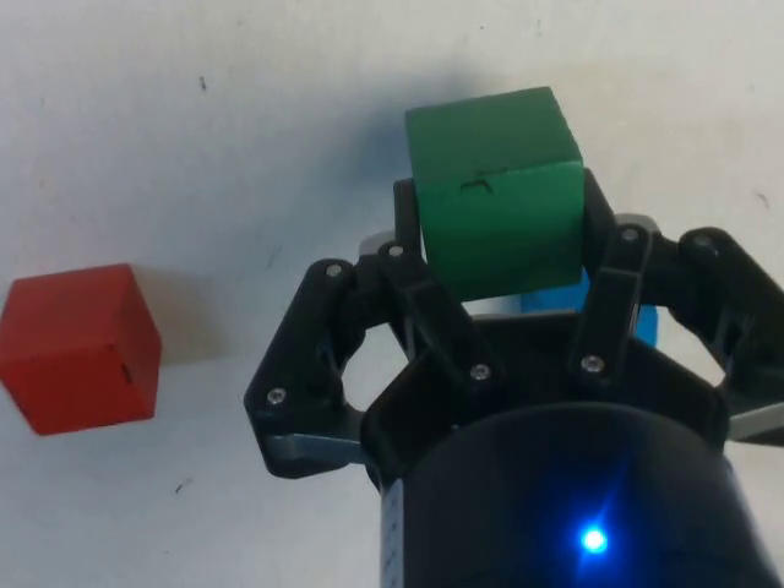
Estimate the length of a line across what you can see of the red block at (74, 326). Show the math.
Real size ≈ 6.7 cm
Edges: (66, 272), (91, 427)
Size in pixels = √((91 - 66)² + (427 - 272)²) = 157 px
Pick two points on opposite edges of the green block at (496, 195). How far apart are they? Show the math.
Real size ≈ 4.2 cm
Edges: (419, 208), (583, 181)
Size in pixels = √((583 - 419)² + (208 - 181)²) = 166 px
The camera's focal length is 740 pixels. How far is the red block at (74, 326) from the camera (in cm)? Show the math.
Distance = focal length · real size / size in pixels = 740 · 6.7 / 157 = 31.6 cm
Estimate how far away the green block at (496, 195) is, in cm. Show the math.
Distance = focal length · real size / size in pixels = 740 · 4.2 / 166 = 18.7 cm
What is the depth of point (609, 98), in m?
0.305
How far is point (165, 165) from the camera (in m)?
0.298
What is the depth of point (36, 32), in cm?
25.7
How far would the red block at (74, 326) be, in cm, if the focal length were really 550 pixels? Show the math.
Distance = focal length · real size / size in pixels = 550 · 6.7 / 157 = 23.5 cm
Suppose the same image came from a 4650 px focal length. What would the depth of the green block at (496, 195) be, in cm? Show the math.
Distance = focal length · real size / size in pixels = 4650 · 4.2 / 166 = 117.7 cm
